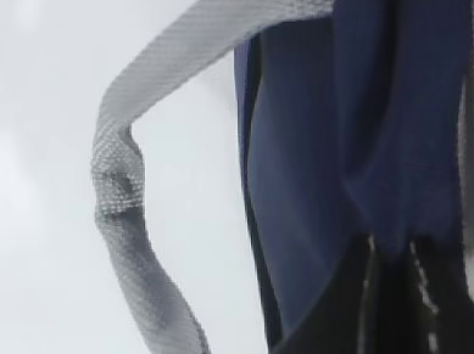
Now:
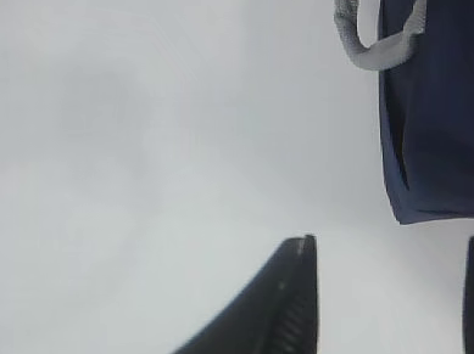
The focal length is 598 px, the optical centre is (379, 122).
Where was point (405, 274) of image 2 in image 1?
out of view
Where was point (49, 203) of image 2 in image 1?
out of view
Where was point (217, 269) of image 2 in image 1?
out of view
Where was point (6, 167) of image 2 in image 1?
out of view
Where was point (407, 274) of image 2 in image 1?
out of view
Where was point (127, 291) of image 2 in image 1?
out of view
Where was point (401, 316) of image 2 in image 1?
out of view
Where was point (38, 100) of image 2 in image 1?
out of view
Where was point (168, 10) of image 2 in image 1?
out of view
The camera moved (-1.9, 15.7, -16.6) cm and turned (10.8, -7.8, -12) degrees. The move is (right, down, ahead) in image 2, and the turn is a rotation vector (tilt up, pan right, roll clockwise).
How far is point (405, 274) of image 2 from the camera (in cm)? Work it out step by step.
In image 1: out of view, so can't triangulate
Depth by eye ≈ 48.2 cm
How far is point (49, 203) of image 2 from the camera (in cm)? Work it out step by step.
In image 1: out of view, so can't triangulate
Depth by eye ≈ 51.0 cm
